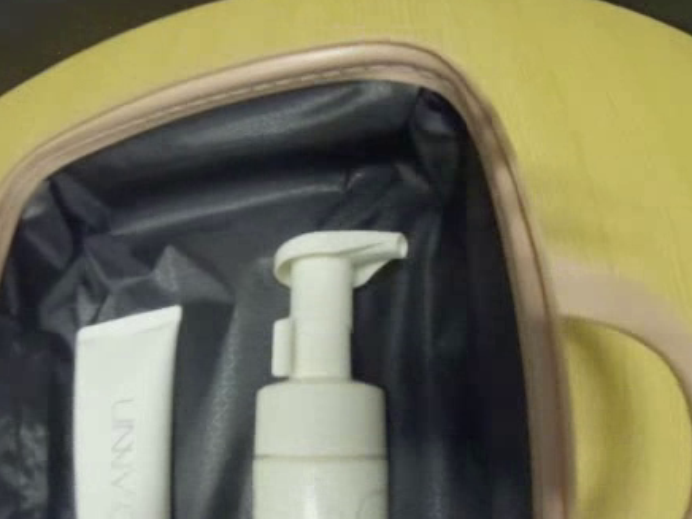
The range from the camera to the spot at pixel (x=505, y=157) is 15 centimetres.
The direct distance between the spot at pixel (x=319, y=207) and the spot at pixel (x=334, y=400) works out to 10 centimetres.
Out of the spot at pixel (x=619, y=108) and the spot at pixel (x=672, y=505), closest to the camera is the spot at pixel (x=672, y=505).
The vector from the spot at pixel (x=378, y=29) to the spot at pixel (x=672, y=505) has a length of 31 centimetres.
Straight-line distance, the spot at pixel (x=505, y=157) to the spot at pixel (x=619, y=108): 12 centimetres.
Seen from the camera, the spot at pixel (x=334, y=400) lies at a depth of 13 centimetres.
